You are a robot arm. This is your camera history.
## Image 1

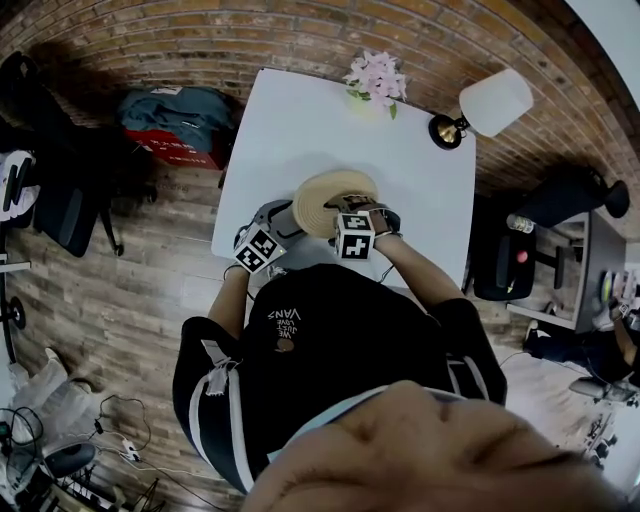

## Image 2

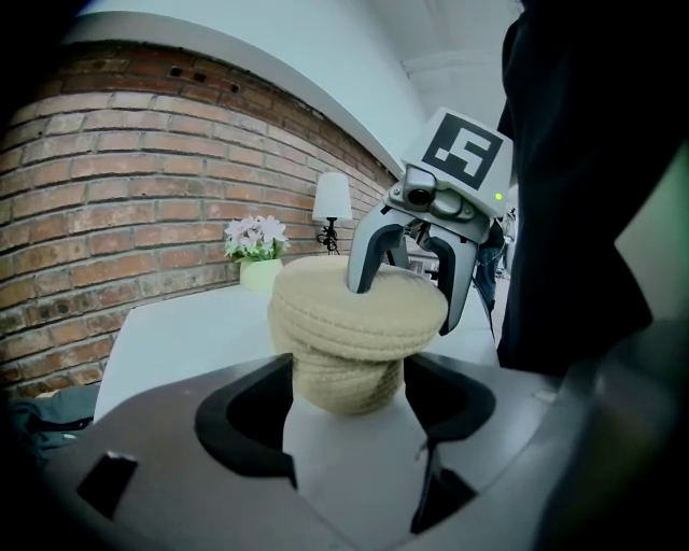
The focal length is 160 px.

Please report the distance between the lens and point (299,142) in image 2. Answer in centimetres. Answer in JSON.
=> {"answer_cm": 52.0}
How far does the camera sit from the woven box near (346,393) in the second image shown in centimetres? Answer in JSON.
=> {"answer_cm": 9.4}
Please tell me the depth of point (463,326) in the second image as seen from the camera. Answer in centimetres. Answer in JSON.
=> {"answer_cm": 25.3}
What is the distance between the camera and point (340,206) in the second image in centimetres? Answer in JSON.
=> {"answer_cm": 57.0}
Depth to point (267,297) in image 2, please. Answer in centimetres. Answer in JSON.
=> {"answer_cm": 36.0}
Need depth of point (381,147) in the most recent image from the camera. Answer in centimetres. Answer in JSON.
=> {"answer_cm": 79.2}
